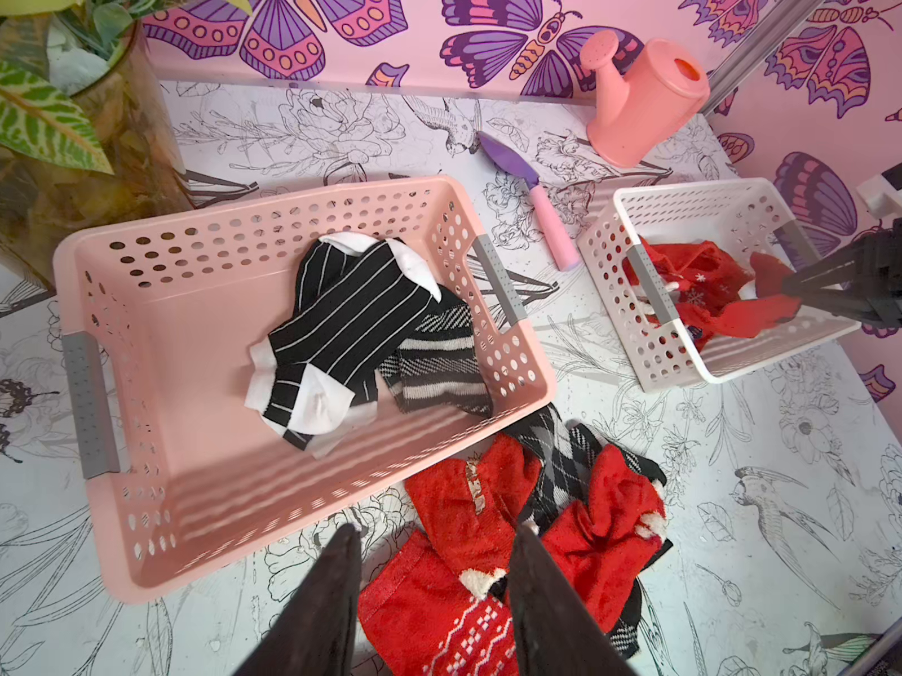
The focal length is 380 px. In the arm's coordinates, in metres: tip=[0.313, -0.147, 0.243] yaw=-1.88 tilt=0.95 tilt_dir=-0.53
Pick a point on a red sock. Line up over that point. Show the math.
Red sock: at (469, 498)
Going straight down, the gripper lands at: (351, 531)
Offset right in the picture: about 0.077 m
Offset up in the picture: about 0.021 m
Picture right, in the arm's axes = (cos(yaw), sin(yaw)) = (cos(-1.88), sin(-1.88)) = (-0.304, -0.953)
Picture up, in the arm's axes = (-sin(yaw), cos(yaw)) = (0.953, -0.304)
Move = offset right * picture right + offset up * picture up = 0.077 * (-0.304, -0.953) + 0.021 * (0.953, -0.304) = (-0.003, -0.080) m
New position = tip + move = (0.313, -0.147) + (-0.003, -0.080) = (0.310, -0.227) m
Length of the move = sqrt((-0.003)^2 + (-0.080)^2) = 0.080 m
Lined up before moving (within 0.02 m)? 0.080 >= 0.02, so no
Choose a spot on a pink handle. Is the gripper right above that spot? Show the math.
Pink handle: at (559, 243)
Going straight down, the gripper lands at: (351, 531)
Offset right in the picture: about 0.209 m
Offset up in the picture: about 0.283 m
Picture right, in the arm's axes = (cos(yaw), sin(yaw)) = (cos(-1.88), sin(-1.88)) = (-0.304, -0.953)
Picture up, in the arm's axes = (-sin(yaw), cos(yaw)) = (0.953, -0.304)
Move = offset right * picture right + offset up * picture up = 0.209 * (-0.304, -0.953) + 0.283 * (0.953, -0.304) = (0.206, -0.285) m
New position = tip + move = (0.313, -0.147) + (0.206, -0.285) = (0.519, -0.432) m
Length of the move = sqrt(0.206^2 + (-0.285)^2) = 0.352 m
Lined up (within 0.02 m)? 0.352 >= 0.02, so no
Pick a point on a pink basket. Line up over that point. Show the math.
Pink basket: at (176, 289)
Going straight down, the gripper lands at: (351, 531)
Offset right in the picture: about -0.161 m
Offset up in the picture: about 0.169 m
Picture right, in the arm's axes = (cos(yaw), sin(yaw)) = (cos(-1.88), sin(-1.88)) = (-0.304, -0.953)
Picture up, in the arm's axes = (-sin(yaw), cos(yaw)) = (0.953, -0.304)
Move = offset right * picture right + offset up * picture up = -0.161 * (-0.304, -0.953) + 0.169 * (0.953, -0.304) = (0.210, 0.102) m
New position = tip + move = (0.313, -0.147) + (0.210, 0.102) = (0.523, -0.045) m
Length of the move = sqrt(0.210^2 + 0.102^2) = 0.233 m
Lined up before moving (within 0.02 m)? 0.233 >= 0.02, so no
